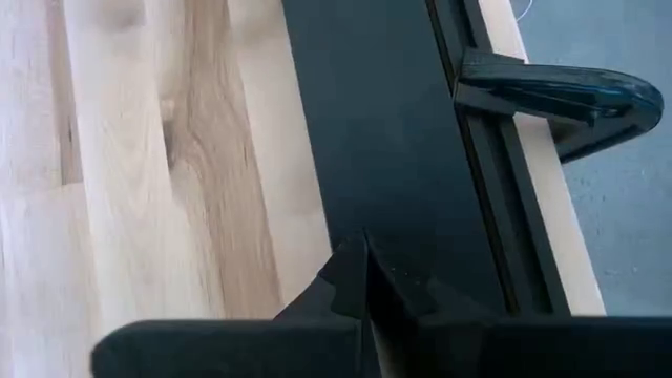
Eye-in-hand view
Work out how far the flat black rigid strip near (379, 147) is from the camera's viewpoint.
About 15.4 centimetres from the camera.
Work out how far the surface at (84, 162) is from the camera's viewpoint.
That's 16.9 centimetres.
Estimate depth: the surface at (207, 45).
Maybe 17.4 centimetres.
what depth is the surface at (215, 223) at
Approximately 16.3 centimetres.
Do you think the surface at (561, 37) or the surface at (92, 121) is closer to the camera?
The surface at (92, 121), by the look of it.
